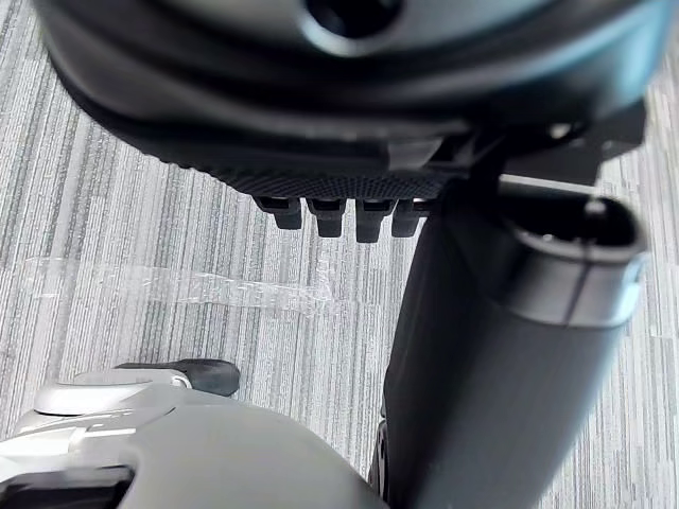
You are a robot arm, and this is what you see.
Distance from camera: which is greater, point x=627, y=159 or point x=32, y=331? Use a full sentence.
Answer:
Ranking point x=627, y=159 and point x=32, y=331 by depth, the farther comes out as point x=627, y=159.
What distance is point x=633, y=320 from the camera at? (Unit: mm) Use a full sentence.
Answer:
Point x=633, y=320 appears at a camera distance of 966 millimetres.
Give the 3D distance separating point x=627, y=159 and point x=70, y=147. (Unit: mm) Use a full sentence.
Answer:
A straight line from point x=627, y=159 to point x=70, y=147 would be 1512 millimetres long.
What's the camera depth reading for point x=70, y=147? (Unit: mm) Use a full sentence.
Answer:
Relative to the camera, point x=70, y=147 sits at a depth of 535 millimetres.
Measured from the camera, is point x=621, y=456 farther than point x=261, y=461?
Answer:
Yep
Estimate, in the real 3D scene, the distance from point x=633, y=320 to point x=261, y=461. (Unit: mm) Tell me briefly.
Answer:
Straight-line distance, point x=633, y=320 to point x=261, y=461: 1248 millimetres.
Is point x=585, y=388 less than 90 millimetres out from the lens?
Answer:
Yep
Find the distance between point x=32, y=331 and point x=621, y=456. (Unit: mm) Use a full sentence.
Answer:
Going straight from point x=32, y=331 to point x=621, y=456 covers 1368 millimetres.
